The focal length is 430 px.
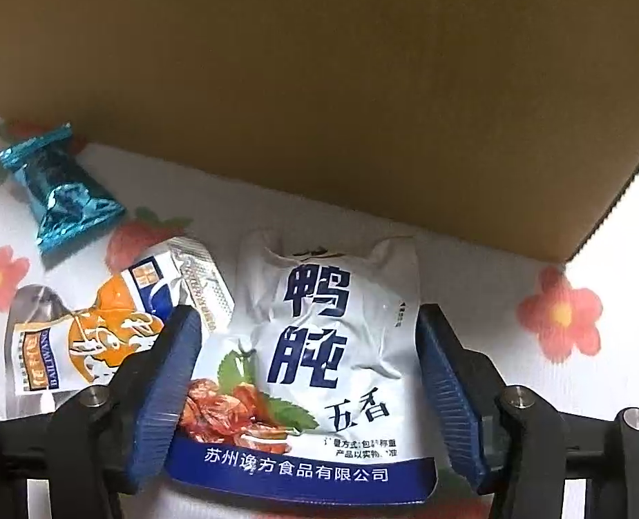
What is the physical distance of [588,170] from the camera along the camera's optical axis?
9.7 cm

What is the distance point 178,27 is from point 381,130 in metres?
0.065

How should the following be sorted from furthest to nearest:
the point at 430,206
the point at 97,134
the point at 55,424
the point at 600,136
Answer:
the point at 97,134 → the point at 430,206 → the point at 600,136 → the point at 55,424

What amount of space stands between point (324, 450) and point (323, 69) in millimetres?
97

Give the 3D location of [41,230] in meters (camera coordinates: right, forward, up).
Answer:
(-0.108, 0.140, 0.008)

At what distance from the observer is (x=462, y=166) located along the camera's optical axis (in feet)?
0.376

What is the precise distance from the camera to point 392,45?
0.289ft

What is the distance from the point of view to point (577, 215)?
0.371 feet

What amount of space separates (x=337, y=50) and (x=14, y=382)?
130 millimetres

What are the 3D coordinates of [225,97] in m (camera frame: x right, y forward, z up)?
(-0.029, 0.123, 0.050)

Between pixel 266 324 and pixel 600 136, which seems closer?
pixel 600 136

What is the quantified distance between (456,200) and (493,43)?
5.7 cm

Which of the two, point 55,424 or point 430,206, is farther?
point 430,206

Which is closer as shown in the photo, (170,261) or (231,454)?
(231,454)

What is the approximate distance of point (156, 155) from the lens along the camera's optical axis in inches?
6.56

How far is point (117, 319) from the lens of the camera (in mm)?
111

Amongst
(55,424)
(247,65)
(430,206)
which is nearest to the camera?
(55,424)

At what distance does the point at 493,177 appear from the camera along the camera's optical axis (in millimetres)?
113

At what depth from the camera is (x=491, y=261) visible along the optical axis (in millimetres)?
141

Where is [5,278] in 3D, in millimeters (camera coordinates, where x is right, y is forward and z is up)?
(-127, 139, -12)

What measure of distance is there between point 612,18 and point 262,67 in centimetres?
8.9

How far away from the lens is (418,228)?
0.147 metres

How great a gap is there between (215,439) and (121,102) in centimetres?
12.4
